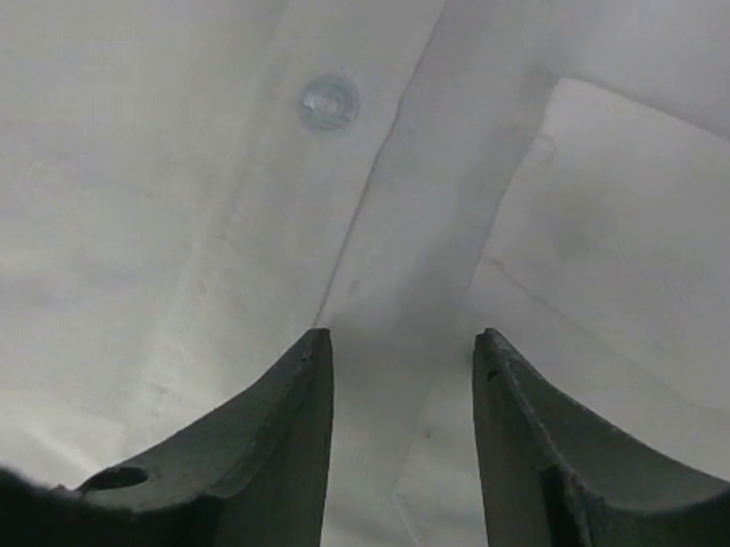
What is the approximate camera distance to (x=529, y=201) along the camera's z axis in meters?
0.148

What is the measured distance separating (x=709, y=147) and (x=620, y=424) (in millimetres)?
63

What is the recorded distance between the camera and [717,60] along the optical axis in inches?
5.77

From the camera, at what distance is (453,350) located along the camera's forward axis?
15.2 centimetres

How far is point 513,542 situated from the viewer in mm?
88

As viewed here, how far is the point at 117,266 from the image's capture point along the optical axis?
0.154m

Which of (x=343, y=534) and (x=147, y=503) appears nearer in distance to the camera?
(x=147, y=503)

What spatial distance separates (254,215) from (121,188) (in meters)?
0.029

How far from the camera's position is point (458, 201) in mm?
149

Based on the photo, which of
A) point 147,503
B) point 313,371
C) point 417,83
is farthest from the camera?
point 417,83

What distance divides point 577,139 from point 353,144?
0.047m

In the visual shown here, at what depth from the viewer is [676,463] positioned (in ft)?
0.255

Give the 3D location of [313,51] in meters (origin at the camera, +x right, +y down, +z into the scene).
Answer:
(-0.010, -0.046, 0.148)

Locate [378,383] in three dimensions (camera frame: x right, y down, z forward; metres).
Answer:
(0.003, 0.023, 0.153)

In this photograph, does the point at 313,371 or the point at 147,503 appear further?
the point at 313,371

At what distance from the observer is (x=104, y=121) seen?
0.502 feet

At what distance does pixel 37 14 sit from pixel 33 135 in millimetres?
26

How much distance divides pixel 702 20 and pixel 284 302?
10.8cm

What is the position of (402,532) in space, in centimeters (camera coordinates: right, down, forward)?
(0.9, 5.6, 15.5)

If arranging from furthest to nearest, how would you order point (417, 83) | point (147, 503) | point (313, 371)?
point (417, 83)
point (313, 371)
point (147, 503)

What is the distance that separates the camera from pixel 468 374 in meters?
0.152

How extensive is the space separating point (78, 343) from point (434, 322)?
0.076 m

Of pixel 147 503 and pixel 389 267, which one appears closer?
pixel 147 503
